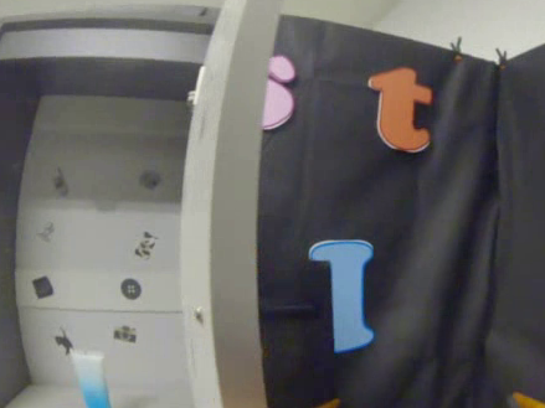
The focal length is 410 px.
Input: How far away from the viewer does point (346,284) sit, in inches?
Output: 38.6 in.
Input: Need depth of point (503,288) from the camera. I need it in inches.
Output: 37.6 in.
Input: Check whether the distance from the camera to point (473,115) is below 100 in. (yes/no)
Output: Yes.
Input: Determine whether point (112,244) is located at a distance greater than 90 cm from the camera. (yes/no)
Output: No.
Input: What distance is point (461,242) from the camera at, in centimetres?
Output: 101.5 cm.
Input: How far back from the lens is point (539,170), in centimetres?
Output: 88.7 cm.
